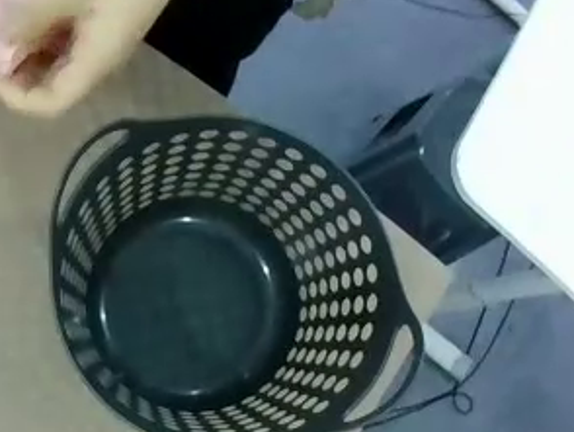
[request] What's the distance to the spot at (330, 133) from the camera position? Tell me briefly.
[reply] Looks like 1.81 meters.
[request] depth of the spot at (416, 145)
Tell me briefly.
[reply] 1.34 meters.
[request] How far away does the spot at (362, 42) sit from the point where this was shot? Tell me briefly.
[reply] Estimated at 1.89 meters.
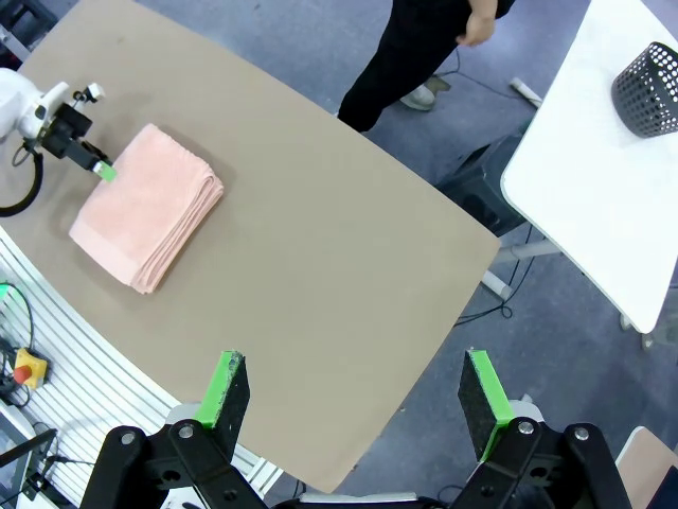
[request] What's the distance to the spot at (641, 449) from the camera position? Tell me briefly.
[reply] Looks like 0.85 meters.
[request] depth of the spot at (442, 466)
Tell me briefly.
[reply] 1.60 meters.
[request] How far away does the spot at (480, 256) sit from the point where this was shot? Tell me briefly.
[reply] Estimated at 0.71 meters.
